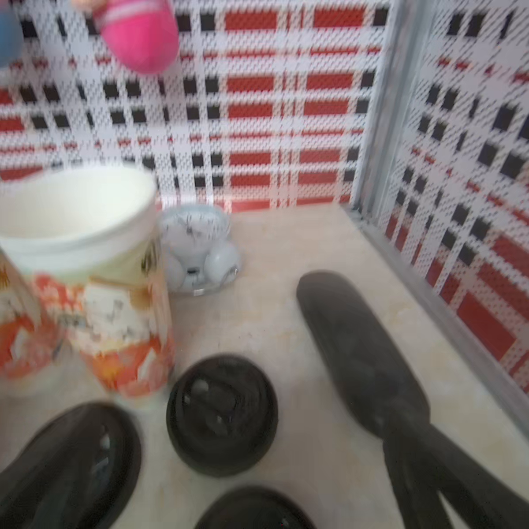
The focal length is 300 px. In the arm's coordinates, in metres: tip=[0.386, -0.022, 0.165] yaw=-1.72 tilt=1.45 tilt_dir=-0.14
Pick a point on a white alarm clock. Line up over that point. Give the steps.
White alarm clock: at (203, 263)
Where the gripper would land: below the picture
Gap right in the picture ≈ -0.043 m
Gap up in the picture ≈ 0.227 m
Picture right, in the arm's axes = (cos(yaw), sin(yaw)) = (cos(-1.72), sin(-1.72)) = (-0.149, -0.989)
Picture up, in the arm's axes = (-sin(yaw), cos(yaw)) = (0.989, -0.149)
Move = gap right × picture right + gap up × picture up = -0.043 × (-0.149, -0.989) + 0.227 × (0.989, -0.149) = (0.231, 0.009) m
Target = tip + move = (0.386, -0.022) + (0.231, 0.009) = (0.617, -0.013) m
Distance to move = √(0.231² + 0.009²) = 0.231 m
Lined up already (within 0.02 m)? 0.231 ≥ 0.02, so no
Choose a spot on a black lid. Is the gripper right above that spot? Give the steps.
Black lid: at (223, 403)
Where the gripper would land: below the picture
Gap right in the picture ≈ -0.016 m
Gap up in the picture ≈ 0.086 m
Picture right, in the arm's axes = (cos(yaw), sin(yaw)) = (cos(-1.72), sin(-1.72)) = (-0.149, -0.989)
Picture up, in the arm's axes = (-sin(yaw), cos(yaw)) = (0.989, -0.149)
Move = gap right × picture right + gap up × picture up = -0.016 × (-0.149, -0.989) + 0.086 × (0.989, -0.149) = (0.087, 0.003) m
Target = tip + move = (0.386, -0.022) + (0.087, 0.003) = (0.473, -0.019) m
Distance to move = √(0.087² + 0.003²) = 0.087 m
Lined up (within 0.02 m)? 0.087 ≥ 0.02, so no
